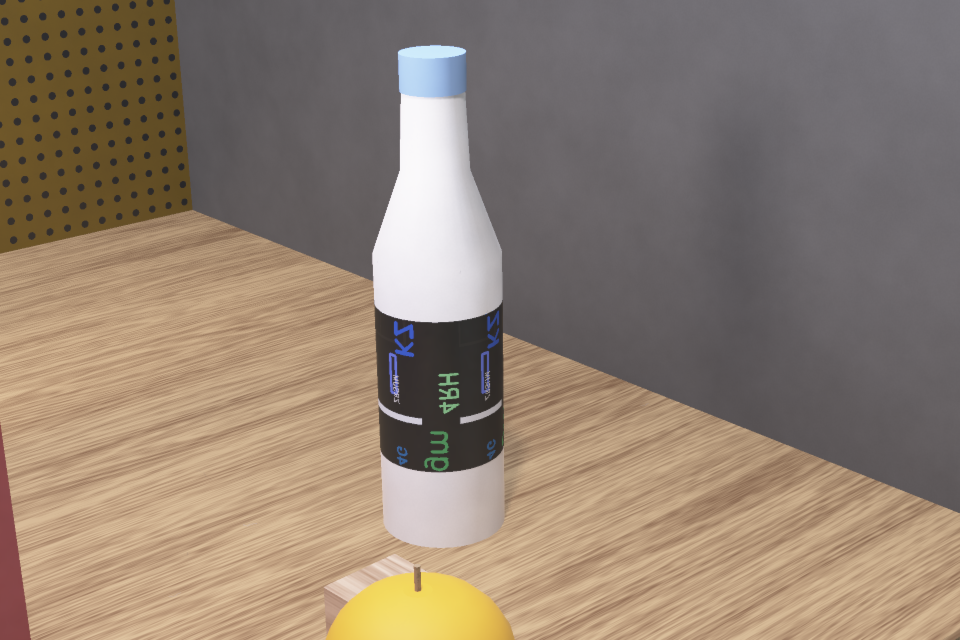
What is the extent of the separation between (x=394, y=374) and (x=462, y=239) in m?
0.072

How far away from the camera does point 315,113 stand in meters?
1.076

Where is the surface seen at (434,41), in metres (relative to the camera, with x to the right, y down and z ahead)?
(-0.029, -0.178, 0.954)

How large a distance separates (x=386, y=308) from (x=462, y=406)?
57mm

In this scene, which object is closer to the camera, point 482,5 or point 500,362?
point 500,362

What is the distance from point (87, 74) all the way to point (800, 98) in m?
0.623

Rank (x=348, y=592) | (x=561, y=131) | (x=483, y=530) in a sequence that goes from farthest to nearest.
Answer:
(x=561, y=131)
(x=483, y=530)
(x=348, y=592)

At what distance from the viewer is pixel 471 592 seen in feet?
1.806

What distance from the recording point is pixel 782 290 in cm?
78.6

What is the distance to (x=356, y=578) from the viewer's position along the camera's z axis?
637 mm

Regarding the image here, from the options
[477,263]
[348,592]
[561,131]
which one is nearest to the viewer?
[348,592]

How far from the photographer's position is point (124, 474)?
78.9 centimetres

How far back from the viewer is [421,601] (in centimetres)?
53.7

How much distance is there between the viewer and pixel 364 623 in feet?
1.753

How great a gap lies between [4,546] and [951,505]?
44.7 centimetres

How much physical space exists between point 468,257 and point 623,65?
0.220 meters

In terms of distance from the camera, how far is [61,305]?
103.5 centimetres

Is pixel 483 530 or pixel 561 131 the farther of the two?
pixel 561 131

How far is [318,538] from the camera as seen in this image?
72.1 cm

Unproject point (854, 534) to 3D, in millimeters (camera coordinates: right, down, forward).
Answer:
(180, 103, 717)

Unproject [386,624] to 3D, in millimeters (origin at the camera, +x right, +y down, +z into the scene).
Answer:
(-33, 108, 530)

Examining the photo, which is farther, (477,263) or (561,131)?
(561,131)

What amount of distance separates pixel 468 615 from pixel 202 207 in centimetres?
76.1
